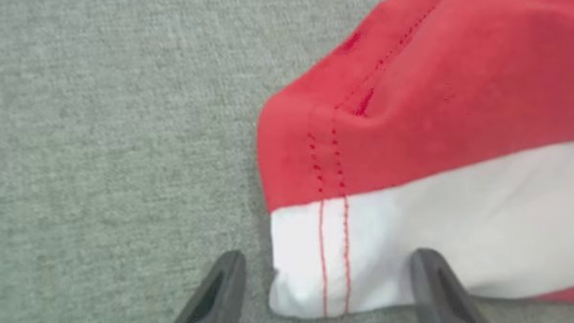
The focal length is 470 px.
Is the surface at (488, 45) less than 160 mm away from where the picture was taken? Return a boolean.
true
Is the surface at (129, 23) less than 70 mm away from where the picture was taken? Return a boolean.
false
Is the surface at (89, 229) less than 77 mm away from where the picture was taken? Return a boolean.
false
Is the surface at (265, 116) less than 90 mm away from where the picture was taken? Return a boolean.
false
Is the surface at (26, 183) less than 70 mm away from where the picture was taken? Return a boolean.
false
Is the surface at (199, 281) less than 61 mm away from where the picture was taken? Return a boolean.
false
